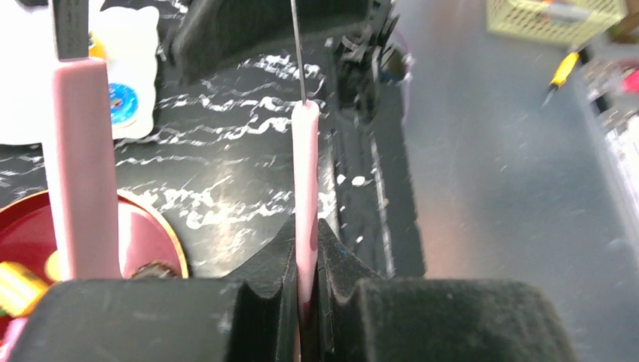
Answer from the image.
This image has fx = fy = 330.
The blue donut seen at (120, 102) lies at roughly 48.0 cm from the camera.
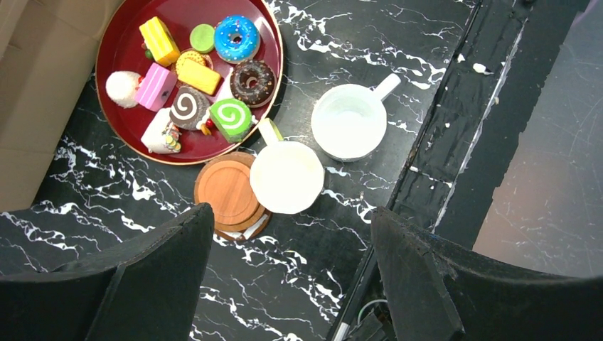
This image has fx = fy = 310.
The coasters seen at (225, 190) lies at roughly 42.7 cm from the camera.
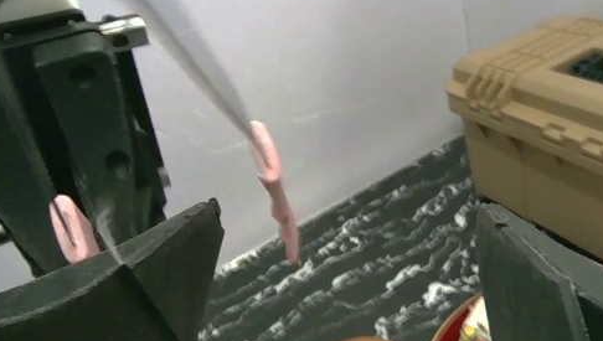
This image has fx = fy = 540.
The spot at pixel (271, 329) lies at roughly 67.0 cm from the camera.
